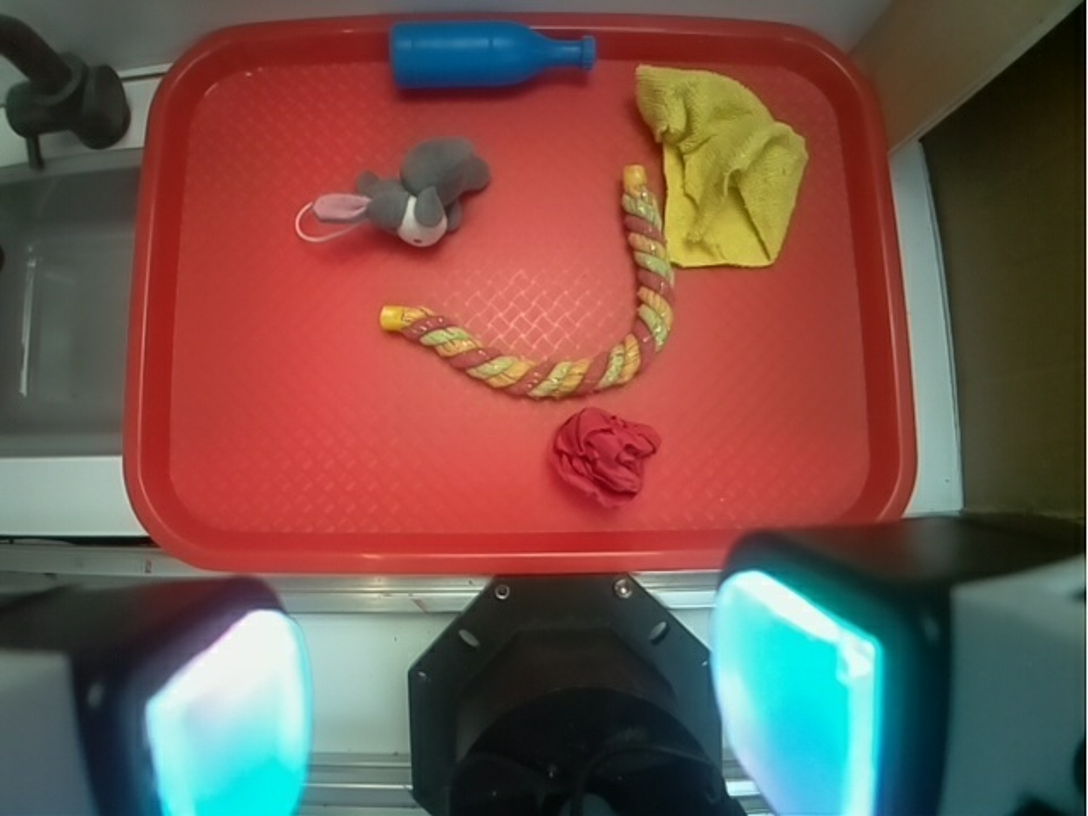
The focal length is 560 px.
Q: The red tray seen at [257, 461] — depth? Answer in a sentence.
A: The red tray seen at [257, 461] is at a depth of 28.7 cm.
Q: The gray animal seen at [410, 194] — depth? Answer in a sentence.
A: The gray animal seen at [410, 194] is at a depth of 27.5 cm.
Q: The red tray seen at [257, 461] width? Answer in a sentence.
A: The real width of the red tray seen at [257, 461] is roughly 25.7 cm.
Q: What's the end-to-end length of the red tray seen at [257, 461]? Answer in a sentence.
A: Based on the photo, the length of the red tray seen at [257, 461] is estimated at 41.0 cm.
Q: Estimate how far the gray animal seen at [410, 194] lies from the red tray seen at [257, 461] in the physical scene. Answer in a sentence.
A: In the real scene, the red tray seen at [257, 461] and the gray animal seen at [410, 194] are separated by 15.6 cm, point to point.
